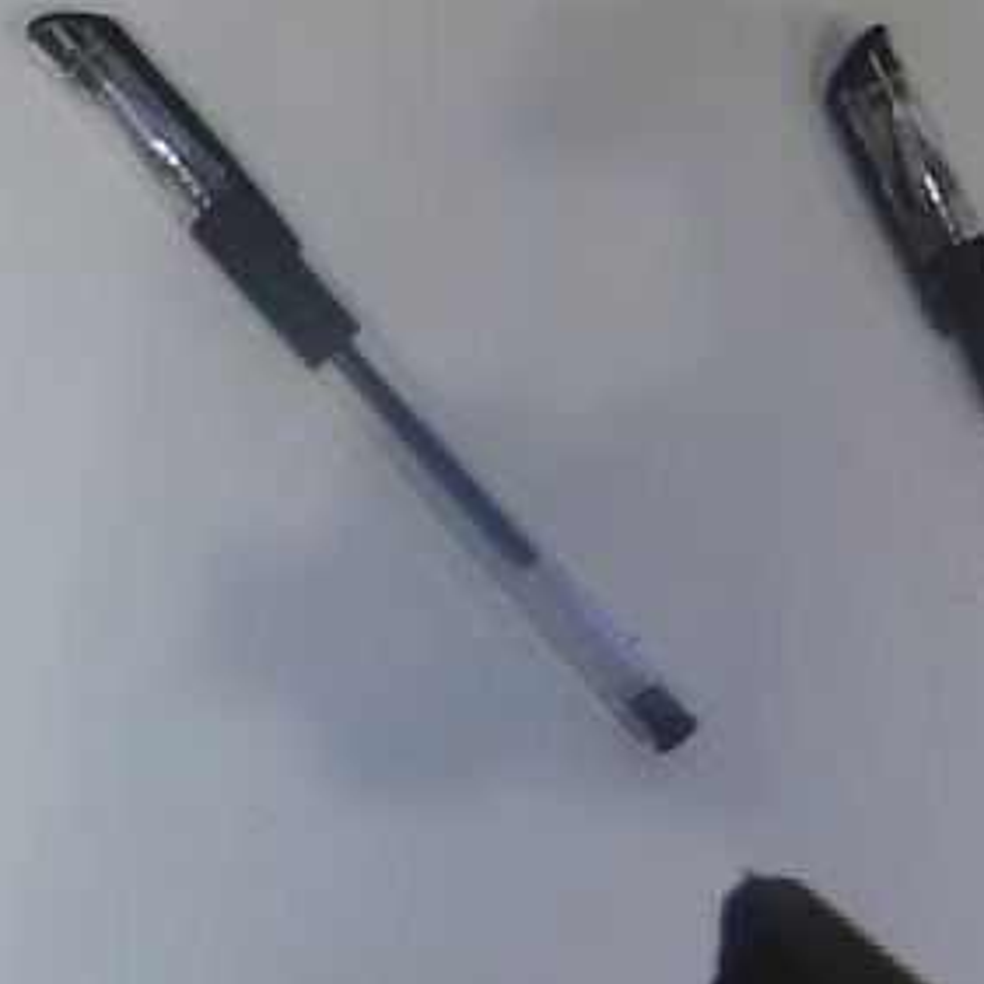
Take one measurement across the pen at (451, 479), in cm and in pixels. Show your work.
True span ≈ 15.3 cm
Opposite edges: (57, 11), (675, 744)
Span in pixels = √((675 - 57)² + (744 - 11)²) = 959 px
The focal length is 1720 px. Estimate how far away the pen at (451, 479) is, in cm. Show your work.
Distance from the camera = focal length · true span / span in pixels = 1720 · 15.3 / 959 = 27.4 cm
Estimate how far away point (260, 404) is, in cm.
27.4
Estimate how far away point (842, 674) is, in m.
0.288
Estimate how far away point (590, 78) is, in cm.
28.7
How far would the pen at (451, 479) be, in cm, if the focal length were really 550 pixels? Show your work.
Distance from the camera = focal length · true span / span in pixels = 550 · 15.3 / 959 = 8.8 cm
